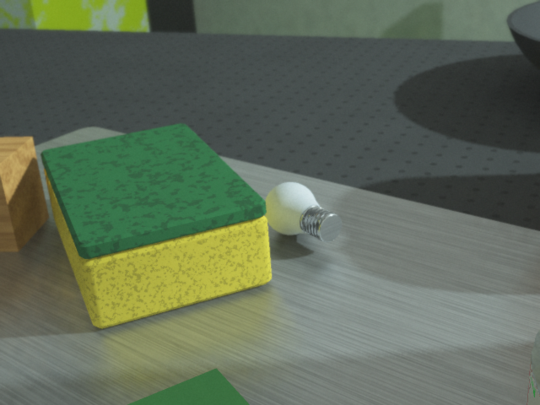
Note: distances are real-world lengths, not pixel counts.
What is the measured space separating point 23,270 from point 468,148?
22.8 cm

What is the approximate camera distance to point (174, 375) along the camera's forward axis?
0.24 metres

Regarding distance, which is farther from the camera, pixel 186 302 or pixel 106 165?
pixel 106 165

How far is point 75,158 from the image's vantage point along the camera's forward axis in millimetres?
320

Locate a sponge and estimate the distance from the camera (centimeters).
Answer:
[154, 223], 25.7 centimeters

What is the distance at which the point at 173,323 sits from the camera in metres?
0.26

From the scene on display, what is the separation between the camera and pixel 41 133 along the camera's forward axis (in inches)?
18.42

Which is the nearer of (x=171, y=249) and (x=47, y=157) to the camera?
(x=171, y=249)

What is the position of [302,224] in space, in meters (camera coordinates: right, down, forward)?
(0.013, 0.008, 0.300)

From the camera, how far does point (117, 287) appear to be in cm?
25.6

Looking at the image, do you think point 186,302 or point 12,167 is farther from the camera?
point 12,167

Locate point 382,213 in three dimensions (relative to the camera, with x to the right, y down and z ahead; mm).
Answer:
(48, 5, 328)

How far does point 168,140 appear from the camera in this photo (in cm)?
33.2

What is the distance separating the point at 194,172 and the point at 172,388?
125 millimetres

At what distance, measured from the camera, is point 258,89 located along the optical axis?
1.716 feet

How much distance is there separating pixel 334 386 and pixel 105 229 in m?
0.09

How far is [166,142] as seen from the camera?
33.0 cm

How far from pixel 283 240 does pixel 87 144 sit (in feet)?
0.32
